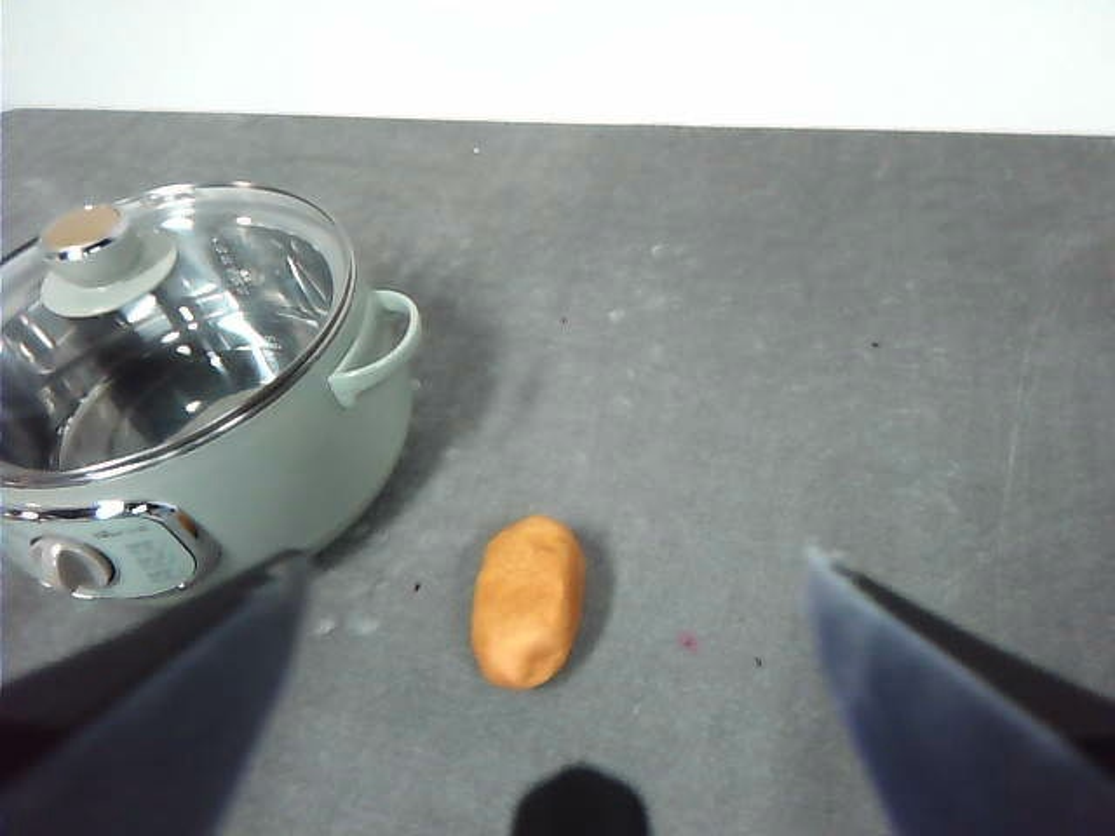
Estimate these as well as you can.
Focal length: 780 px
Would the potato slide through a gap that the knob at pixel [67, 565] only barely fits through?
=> no
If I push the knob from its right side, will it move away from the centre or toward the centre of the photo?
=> away from the centre
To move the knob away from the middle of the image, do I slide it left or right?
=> left
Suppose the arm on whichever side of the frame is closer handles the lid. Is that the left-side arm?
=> yes
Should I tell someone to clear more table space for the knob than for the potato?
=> no
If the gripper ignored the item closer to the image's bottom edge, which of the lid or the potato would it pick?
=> the lid
